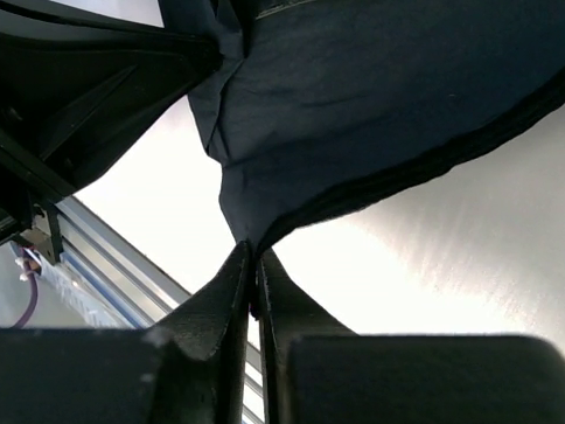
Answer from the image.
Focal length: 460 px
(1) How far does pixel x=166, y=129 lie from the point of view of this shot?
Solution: about 24.0 cm
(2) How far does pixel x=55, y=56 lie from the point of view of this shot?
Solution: about 14.8 cm
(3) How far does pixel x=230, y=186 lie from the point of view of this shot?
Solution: about 21.8 cm
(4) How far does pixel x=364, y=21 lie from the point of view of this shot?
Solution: about 14.8 cm
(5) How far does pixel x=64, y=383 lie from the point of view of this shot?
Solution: about 3.1 cm
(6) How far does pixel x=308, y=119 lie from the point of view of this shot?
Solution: about 17.8 cm
